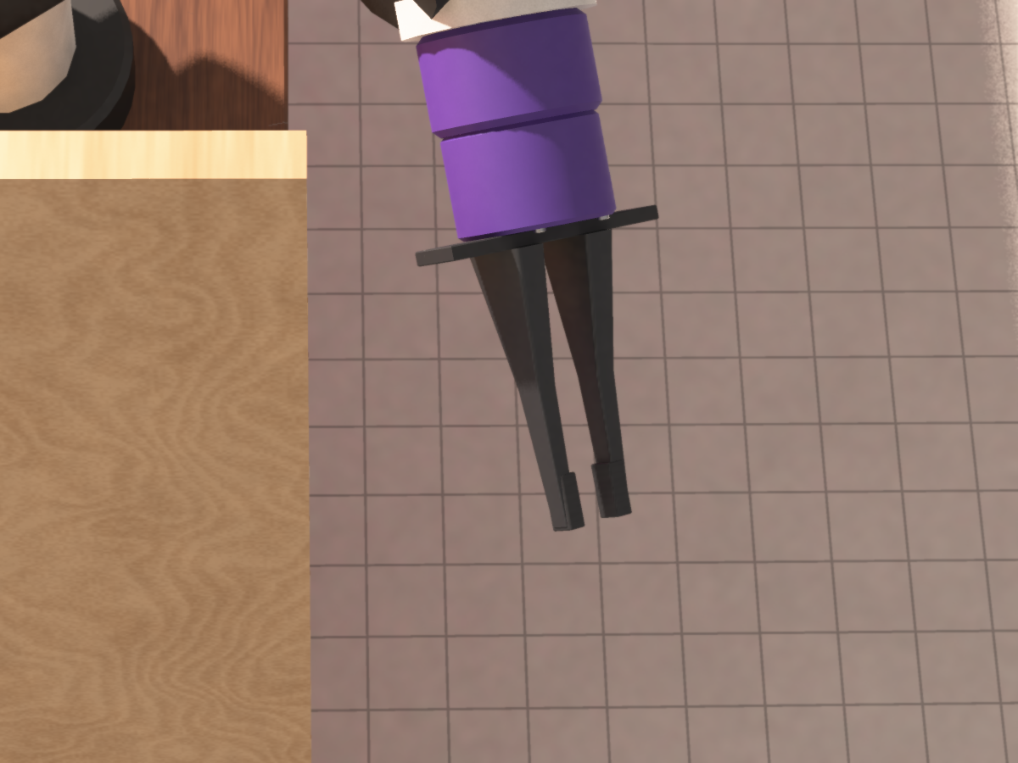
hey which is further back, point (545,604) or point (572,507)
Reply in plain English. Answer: Point (545,604).
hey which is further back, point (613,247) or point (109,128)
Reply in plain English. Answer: Point (613,247).
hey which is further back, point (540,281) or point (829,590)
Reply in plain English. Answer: Point (829,590).
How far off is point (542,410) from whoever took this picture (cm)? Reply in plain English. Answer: Estimated at 136 cm.
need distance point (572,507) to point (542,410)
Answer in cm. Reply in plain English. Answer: Best guess: 4 cm.
